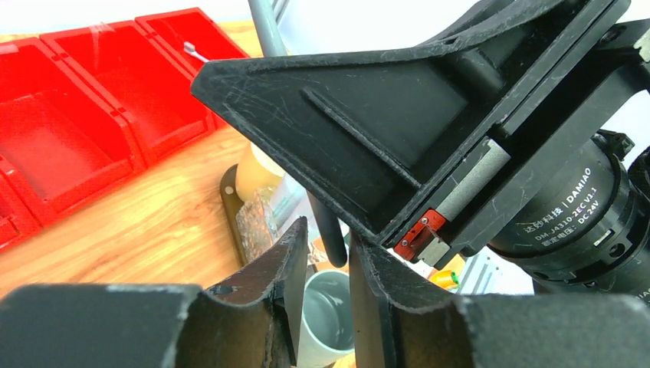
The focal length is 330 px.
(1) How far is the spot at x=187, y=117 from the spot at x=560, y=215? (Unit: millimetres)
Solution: 495 mm
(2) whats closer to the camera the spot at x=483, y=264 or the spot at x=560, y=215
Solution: the spot at x=560, y=215
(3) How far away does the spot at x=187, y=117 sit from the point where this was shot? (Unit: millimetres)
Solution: 495 mm
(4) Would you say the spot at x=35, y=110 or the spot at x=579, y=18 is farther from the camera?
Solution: the spot at x=35, y=110
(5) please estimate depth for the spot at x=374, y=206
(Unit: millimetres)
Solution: 115 mm
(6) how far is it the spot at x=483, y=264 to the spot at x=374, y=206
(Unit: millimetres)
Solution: 710 mm
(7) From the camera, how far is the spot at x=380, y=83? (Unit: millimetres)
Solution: 105 mm
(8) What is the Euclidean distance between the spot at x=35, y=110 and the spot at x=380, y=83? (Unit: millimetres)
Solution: 483 mm
